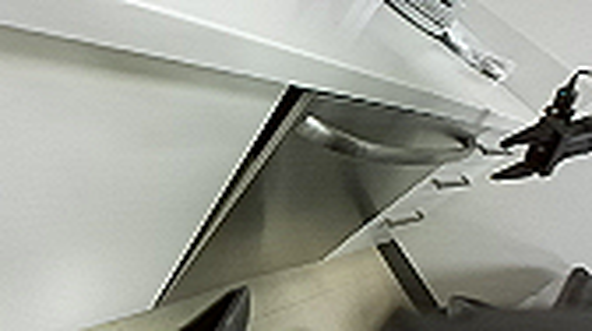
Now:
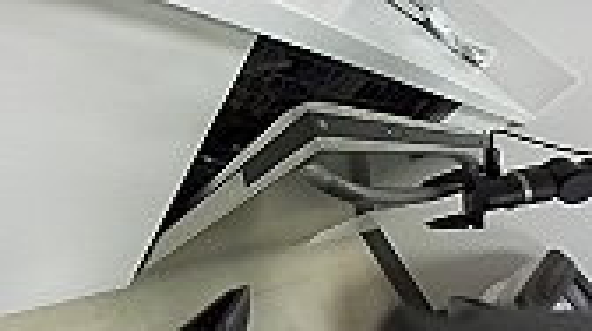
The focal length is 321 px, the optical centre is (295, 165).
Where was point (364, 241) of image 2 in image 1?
[382, 256]
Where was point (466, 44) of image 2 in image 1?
[485, 58]
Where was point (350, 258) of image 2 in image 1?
[367, 272]
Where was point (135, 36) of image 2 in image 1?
[173, 95]
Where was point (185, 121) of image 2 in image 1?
[214, 163]
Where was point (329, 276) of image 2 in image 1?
[346, 291]
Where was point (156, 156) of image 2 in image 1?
[185, 195]
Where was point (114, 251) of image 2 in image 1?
[140, 279]
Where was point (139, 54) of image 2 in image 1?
[175, 109]
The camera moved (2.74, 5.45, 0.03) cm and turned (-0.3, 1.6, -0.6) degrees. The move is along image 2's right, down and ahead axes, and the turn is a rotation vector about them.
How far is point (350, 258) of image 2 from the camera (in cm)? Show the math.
Same point in image 1: (367, 272)
Lens distortion: small
Corrected for the turn = (367, 272) rotated by (0.3, -1.6, 0.6) degrees = (356, 270)
Shift in y = 270 - 258 = 12 px
Pixels from centre = 270 - 165 = 105 px
Depth = (focal length * move down - pixels from centre * move ahead) / shift = (321 * 5.45 - 105 * 0.03) / 12 = (1749.45 - 3.15) / 12 = 1746.3 / 12 = 145.5 cm
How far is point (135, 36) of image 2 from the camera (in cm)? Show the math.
Same point in image 1: (173, 95)
Lens distortion: small
Corrected for the turn = (173, 95) rotated by (0.3, -1.6, 0.6) degrees = (163, 91)
Shift in y = 91 - 36 = 55 px
Pixels from centre = 91 - 165 = -74 px
Depth = (focal length * move down - pixels from centre * move ahead) / shift = (321 * 5.45 - (-74) * 0.03) / 55 = (1749.45 - (-2.22)) / 55 = 1751.67 / 55 = 31.8 cm
